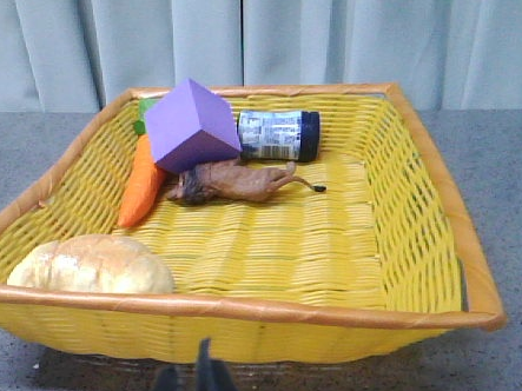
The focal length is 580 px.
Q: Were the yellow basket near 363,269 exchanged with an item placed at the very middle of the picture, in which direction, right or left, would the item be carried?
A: Right.
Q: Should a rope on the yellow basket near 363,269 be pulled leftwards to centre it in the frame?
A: Yes.
